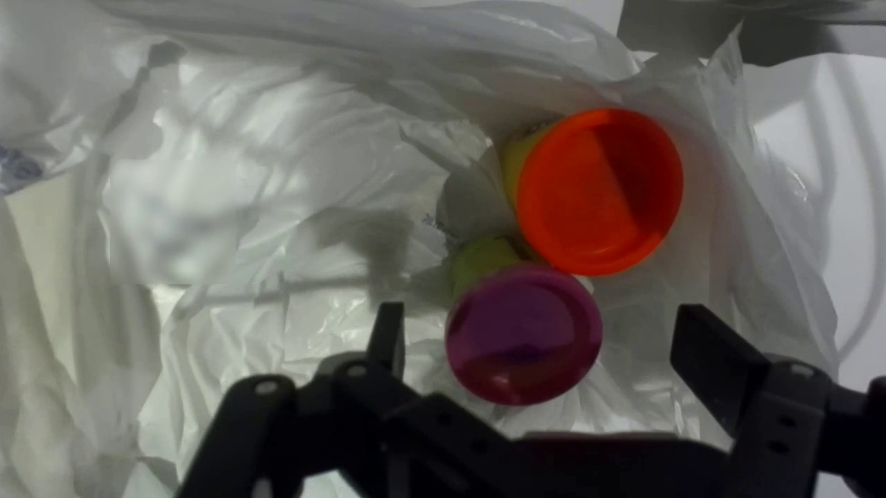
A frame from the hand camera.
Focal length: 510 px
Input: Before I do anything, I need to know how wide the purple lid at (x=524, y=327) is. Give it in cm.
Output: 5.0 centimetres
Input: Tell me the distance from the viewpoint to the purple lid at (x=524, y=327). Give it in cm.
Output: 16.6 centimetres
